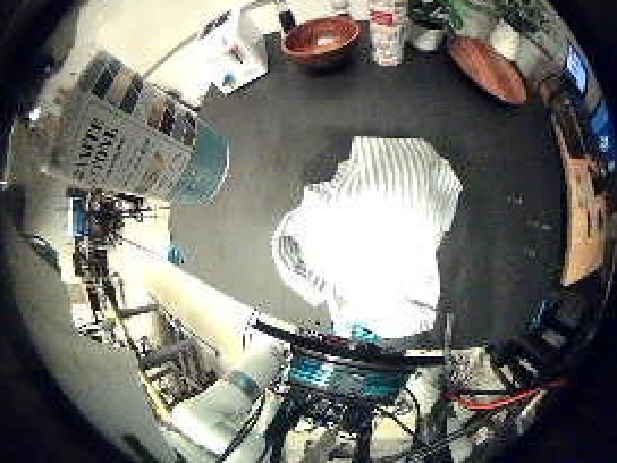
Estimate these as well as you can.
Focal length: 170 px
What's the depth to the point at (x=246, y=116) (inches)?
14.6
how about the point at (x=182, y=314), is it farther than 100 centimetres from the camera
Yes
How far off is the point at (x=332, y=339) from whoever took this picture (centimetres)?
72.7
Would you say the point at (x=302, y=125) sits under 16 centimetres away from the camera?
No
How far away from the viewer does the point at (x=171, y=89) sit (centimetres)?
69.0
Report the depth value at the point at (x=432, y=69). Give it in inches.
9.1
